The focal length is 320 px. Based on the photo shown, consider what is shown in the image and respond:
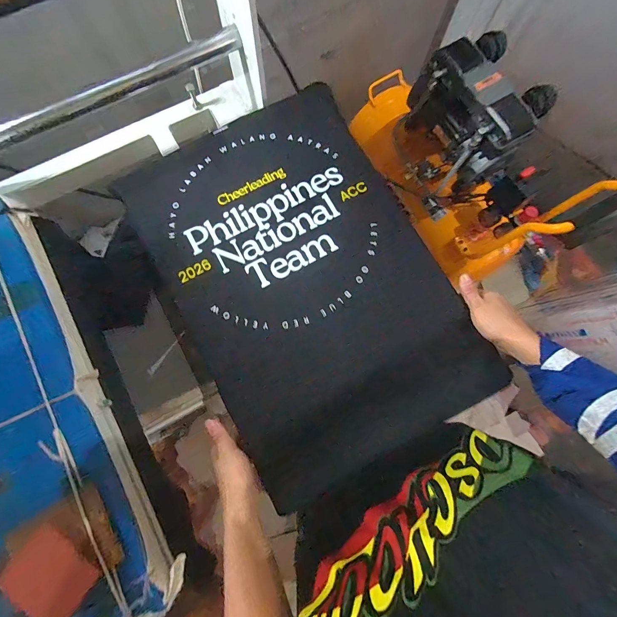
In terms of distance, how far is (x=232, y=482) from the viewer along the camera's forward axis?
0.43 m

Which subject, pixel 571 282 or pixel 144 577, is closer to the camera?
pixel 144 577

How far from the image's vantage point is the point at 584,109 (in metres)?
1.22

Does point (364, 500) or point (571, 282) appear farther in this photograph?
point (571, 282)

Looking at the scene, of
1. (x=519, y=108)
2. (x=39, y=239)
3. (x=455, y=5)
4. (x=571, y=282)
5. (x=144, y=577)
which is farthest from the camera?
(x=571, y=282)

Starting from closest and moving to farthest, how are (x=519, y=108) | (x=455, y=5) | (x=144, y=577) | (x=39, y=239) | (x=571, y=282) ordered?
(x=144, y=577)
(x=39, y=239)
(x=519, y=108)
(x=455, y=5)
(x=571, y=282)

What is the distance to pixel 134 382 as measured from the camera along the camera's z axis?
537 mm

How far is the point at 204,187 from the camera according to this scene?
53.3cm

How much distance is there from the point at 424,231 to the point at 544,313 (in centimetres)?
49.6

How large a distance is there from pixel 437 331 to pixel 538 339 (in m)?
0.13

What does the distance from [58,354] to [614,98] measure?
167.3cm

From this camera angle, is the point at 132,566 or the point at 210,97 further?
the point at 210,97

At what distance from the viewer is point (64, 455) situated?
0.40m

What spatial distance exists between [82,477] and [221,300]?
28.1cm

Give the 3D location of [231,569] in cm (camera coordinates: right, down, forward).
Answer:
(-9.0, 30.4, 38.1)

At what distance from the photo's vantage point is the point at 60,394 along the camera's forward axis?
41.3cm

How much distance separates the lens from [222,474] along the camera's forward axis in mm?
434

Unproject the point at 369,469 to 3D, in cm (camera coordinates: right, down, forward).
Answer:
(8.9, 23.1, 46.9)

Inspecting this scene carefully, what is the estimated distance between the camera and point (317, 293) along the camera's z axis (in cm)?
50.1

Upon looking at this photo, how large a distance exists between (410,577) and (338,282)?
358mm

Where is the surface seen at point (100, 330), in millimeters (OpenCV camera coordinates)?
(-350, 37, 542)

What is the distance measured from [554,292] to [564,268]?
114 millimetres

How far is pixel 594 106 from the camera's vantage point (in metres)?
1.16
